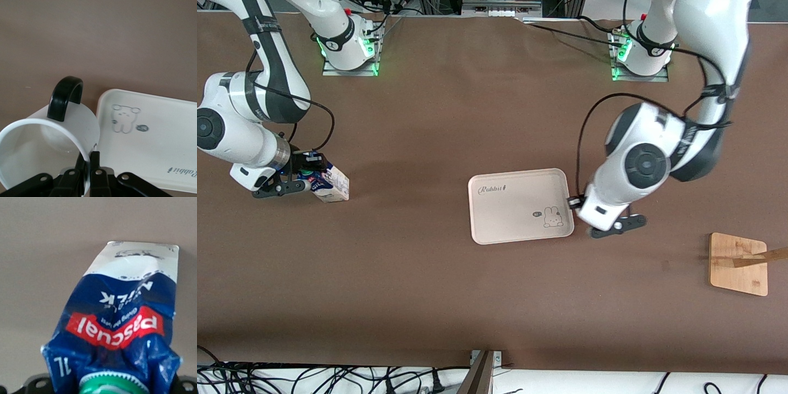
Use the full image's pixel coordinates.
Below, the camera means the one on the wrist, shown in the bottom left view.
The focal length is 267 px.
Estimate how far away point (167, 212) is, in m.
0.260
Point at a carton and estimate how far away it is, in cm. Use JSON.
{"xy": [120, 321], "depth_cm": 12.9}
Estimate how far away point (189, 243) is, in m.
0.268
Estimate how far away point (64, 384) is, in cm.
10.6
